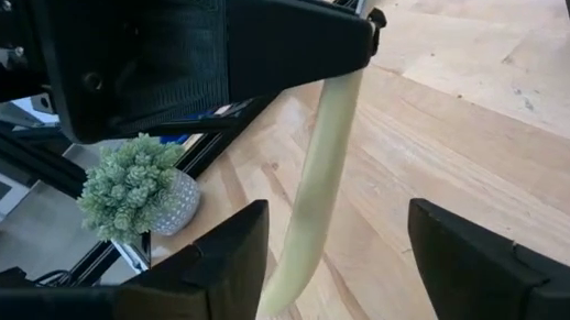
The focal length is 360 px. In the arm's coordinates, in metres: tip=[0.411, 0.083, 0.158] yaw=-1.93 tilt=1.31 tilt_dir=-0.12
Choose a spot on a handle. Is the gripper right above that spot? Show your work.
Handle: at (318, 183)
Going straight down, the gripper lands at: (337, 213)
Error right in the picture ≈ 0.001 m
Error up in the picture ≈ 0.005 m
Picture right, in the arm's axes = (cos(yaw), sin(yaw)) = (cos(-1.93), sin(-1.93)) = (-0.352, -0.936)
Picture up, in the arm's axes = (-sin(yaw), cos(yaw)) = (0.936, -0.352)
Move = error right × picture right + error up × picture up = 0.001 × (-0.352, -0.936) + 0.005 × (0.936, -0.352) = (0.004, -0.003) m
New position = tip + move = (0.411, 0.083) + (0.004, -0.003) = (0.415, 0.080) m
Distance to move = √(0.004² + (-0.003)²) = 0.005 m
Lined up (within 0.02 m)? 0.005 < 0.02, so yes
